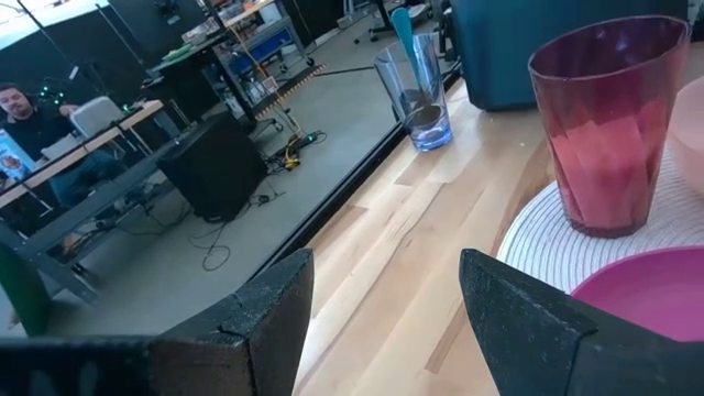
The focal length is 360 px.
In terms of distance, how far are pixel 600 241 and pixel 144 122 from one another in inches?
116.91

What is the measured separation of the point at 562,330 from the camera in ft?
0.201

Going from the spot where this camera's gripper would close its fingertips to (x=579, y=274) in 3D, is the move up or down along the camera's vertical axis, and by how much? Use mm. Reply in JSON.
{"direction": "down", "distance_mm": 41}

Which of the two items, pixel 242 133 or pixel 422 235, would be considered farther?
pixel 242 133

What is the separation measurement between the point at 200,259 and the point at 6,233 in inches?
43.97

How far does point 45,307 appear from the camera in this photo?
2.438m

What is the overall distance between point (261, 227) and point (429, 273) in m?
1.978

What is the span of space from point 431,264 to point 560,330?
12.19 inches

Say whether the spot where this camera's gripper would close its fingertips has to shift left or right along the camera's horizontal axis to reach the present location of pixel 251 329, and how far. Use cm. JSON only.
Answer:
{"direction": "left", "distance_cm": 2.8}

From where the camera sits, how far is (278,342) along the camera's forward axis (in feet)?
0.245

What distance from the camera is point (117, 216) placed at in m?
2.715

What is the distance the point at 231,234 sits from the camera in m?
2.297

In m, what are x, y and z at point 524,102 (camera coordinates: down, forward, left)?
(-0.136, 0.490, -0.234)

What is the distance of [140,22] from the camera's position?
2588 millimetres

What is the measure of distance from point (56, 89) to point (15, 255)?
1149 millimetres

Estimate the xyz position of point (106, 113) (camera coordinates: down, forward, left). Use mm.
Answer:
(-564, 2278, 1608)

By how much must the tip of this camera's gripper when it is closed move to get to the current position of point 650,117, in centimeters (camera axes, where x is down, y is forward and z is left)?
(-7.3, 11.8, -18.0)

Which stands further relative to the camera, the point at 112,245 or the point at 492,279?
the point at 112,245

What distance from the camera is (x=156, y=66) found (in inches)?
111.41

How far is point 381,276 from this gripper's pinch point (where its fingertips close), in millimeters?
279

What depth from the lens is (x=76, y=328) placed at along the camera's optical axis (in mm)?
2206

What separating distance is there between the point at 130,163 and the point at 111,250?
0.863 metres

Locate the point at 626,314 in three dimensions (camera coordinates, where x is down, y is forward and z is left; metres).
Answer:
(0.078, 0.244, -0.188)

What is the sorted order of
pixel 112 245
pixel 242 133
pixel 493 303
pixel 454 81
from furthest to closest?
pixel 112 245 → pixel 242 133 → pixel 454 81 → pixel 493 303

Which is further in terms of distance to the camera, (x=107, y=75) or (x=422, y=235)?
(x=107, y=75)

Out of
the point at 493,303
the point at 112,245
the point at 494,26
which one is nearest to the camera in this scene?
the point at 493,303

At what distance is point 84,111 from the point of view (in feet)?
7.214
